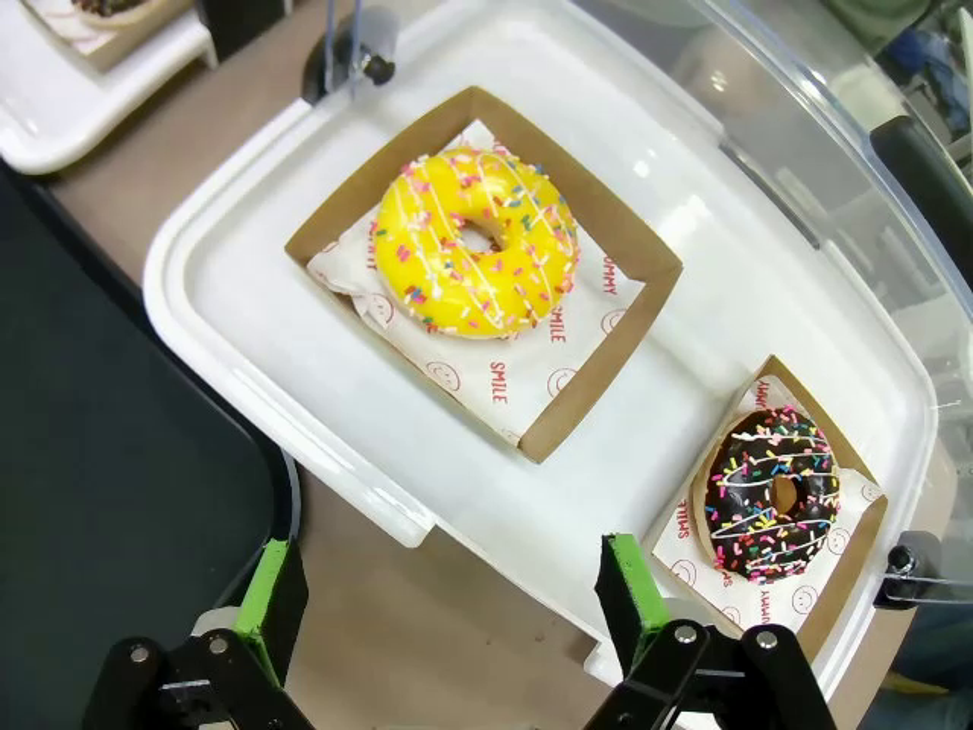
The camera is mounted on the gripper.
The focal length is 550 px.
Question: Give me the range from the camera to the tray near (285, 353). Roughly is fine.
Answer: roughly 23 centimetres

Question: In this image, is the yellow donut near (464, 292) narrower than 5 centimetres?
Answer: no

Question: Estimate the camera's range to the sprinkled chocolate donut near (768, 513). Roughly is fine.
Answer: roughly 24 centimetres

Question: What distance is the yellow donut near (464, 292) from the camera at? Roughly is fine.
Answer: roughly 23 centimetres

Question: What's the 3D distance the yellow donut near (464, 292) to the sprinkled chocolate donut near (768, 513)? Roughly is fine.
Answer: roughly 18 centimetres

